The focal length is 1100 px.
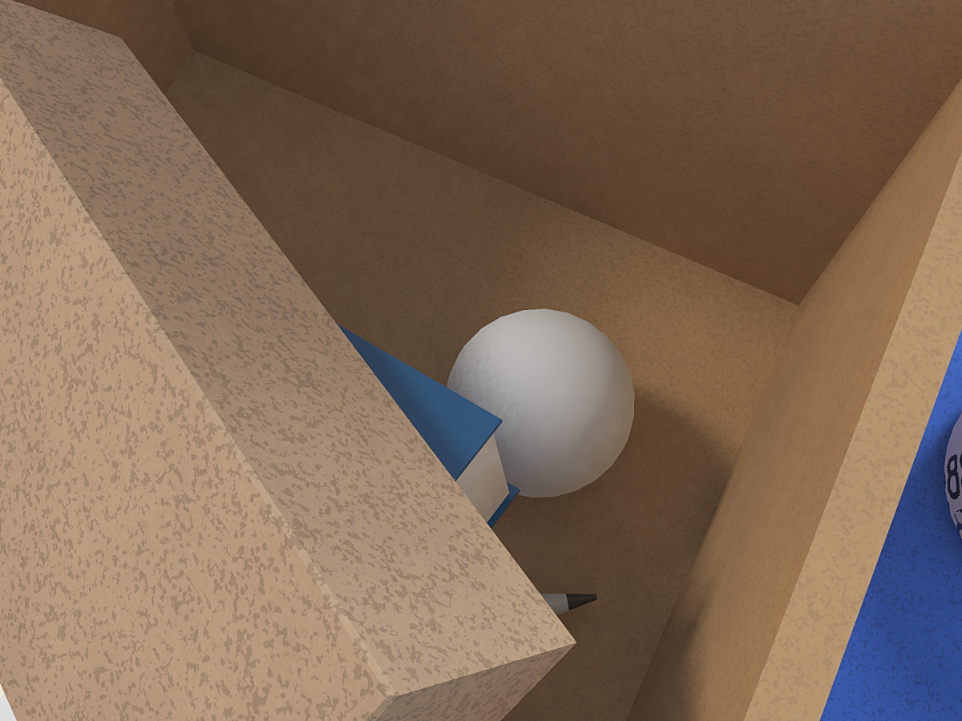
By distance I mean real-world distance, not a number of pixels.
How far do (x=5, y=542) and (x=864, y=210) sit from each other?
0.233 m

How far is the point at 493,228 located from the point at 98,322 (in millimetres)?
207

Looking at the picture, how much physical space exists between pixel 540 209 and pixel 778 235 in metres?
0.087

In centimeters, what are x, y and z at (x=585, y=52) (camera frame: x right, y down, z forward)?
(2.8, -8.4, 29.9)

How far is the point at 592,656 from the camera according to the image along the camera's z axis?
1.109ft

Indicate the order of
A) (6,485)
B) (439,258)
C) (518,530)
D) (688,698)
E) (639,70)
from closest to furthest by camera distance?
(6,485) → (688,698) → (639,70) → (518,530) → (439,258)

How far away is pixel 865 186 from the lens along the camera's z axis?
0.296 m

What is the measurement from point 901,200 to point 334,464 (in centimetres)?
14.8

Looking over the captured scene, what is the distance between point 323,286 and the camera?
378mm

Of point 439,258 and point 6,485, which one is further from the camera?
point 439,258

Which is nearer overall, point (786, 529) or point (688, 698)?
point (786, 529)

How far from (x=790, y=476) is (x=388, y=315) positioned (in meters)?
0.177

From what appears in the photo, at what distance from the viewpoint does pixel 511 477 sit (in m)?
0.315

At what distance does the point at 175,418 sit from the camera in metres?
0.181

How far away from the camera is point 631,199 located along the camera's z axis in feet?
1.182

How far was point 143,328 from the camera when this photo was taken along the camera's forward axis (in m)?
0.187

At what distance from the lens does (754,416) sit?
0.355 meters

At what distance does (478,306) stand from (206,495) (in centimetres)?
20.9

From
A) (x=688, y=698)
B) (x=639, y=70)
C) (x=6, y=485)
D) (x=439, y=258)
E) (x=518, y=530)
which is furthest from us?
(x=439, y=258)

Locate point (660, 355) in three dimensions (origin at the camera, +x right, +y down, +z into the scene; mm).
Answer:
(60, -2, 369)

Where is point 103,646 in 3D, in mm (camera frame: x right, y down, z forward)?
(-65, 49, 188)

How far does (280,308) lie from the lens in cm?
21.7
